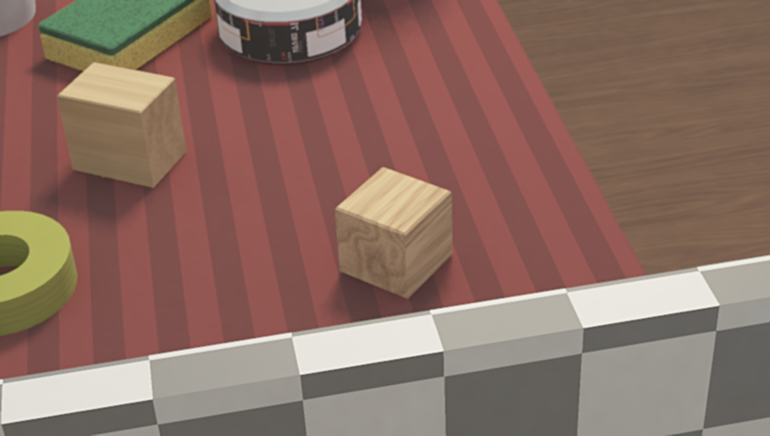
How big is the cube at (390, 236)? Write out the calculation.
Real size ~ 5.2 cm
Edge pixels: (372, 283), (414, 179)
Size in pixels = sqrt((414 - 372)**2 + (283 - 179)**2) = 112 px
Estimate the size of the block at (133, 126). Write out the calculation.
Real size ~ 6.3 cm
Edge pixels: (61, 113), (183, 136)
Size in pixels = sqrt((183 - 61)**2 + (136 - 113)**2) = 124 px
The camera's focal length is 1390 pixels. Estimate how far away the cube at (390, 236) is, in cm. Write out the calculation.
Depth = focal length * real size / size in pixels = 1390 * 5.2 / 112 = 64.5 cm
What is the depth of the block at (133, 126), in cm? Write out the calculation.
Depth = focal length * real size / size in pixels = 1390 * 6.3 / 124 = 70.6 cm
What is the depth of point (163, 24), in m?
0.813
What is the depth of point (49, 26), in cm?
80.2
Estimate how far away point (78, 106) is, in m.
0.698
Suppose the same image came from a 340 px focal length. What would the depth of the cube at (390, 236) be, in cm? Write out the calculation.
Depth = focal length * real size / size in pixels = 340 * 5.2 / 112 = 15.8 cm
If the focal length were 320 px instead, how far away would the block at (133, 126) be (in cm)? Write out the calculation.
Depth = focal length * real size / size in pixels = 320 * 6.3 / 124 = 16.3 cm
